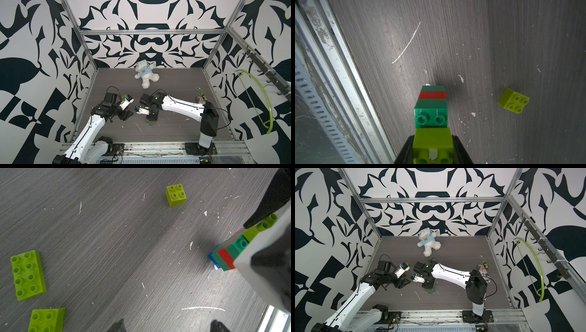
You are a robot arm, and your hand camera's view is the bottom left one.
In its own camera frame, must the tool tip rise or drop to point straight at the small lime brick at (175, 194)? Answer in a sentence.
In my own camera frame, to point at the small lime brick at (175, 194) I have to go up.
How far forward is the small lime brick at (175, 194), measured from the fingertips along where the gripper points? A rough figure will do. Answer in a sentence.
Only counting the approach direction, the small lime brick at (175, 194) is forward of the fingertip plane by 21 cm.
I need to know whether the square lime brick at (45, 322) is less than 8.1 cm from the hand's fingertips. (Y/N)
N
how do i move the hand so it points straight at the red block at (227, 254), left/right and up/down
A rough figure will do. Answer in a sentence.
In the plane perpendicular to the gripper's axis, the tool must move to align with the red block at (227, 254) by 8 cm to the right and 0 cm up.
State the lateral offset of the small lime brick at (175, 194) with respect to the gripper tips. A rough figure will do. Answer in a sentence.
Lining my fingers up with the small lime brick at (175, 194) takes a sideways move of 2 cm to the right.
